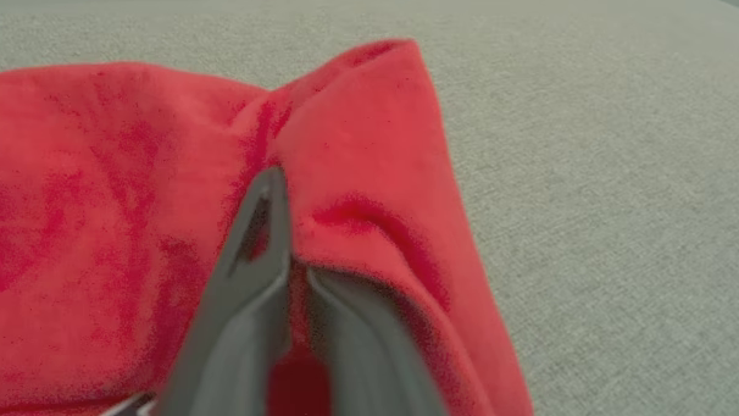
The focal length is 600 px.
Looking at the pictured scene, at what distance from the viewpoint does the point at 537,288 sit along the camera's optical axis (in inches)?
9.77

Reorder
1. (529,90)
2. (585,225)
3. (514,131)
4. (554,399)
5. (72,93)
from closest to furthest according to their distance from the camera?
1. (72,93)
2. (554,399)
3. (585,225)
4. (514,131)
5. (529,90)

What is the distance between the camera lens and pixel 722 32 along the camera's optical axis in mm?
645

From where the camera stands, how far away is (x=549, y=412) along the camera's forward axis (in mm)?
209

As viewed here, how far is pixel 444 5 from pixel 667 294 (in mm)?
281

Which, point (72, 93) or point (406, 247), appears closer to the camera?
point (406, 247)

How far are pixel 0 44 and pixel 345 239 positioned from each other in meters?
0.256

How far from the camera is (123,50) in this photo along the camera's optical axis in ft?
0.924

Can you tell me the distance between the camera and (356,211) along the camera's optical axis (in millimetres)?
97

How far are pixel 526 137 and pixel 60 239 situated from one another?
270 mm

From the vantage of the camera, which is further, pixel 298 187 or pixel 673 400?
pixel 673 400

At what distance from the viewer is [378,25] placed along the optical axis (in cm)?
39.8

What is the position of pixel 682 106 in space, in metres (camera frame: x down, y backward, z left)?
(-0.071, -0.442, -0.213)

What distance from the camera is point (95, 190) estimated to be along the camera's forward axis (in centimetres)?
11.7

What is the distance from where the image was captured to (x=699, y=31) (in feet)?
2.020

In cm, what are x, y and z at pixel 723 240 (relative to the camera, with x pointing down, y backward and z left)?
(1.5, -32.5, -17.1)

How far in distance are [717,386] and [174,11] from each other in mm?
321

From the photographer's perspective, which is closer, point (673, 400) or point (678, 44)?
point (673, 400)

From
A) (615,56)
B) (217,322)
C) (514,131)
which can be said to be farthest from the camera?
(615,56)

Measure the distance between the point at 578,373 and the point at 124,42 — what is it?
0.251 m

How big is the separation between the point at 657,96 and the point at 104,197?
0.418 metres

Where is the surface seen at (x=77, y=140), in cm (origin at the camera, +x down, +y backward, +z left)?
(-1.4, -12.1, 6.3)

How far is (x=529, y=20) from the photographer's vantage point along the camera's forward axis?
19.31 inches
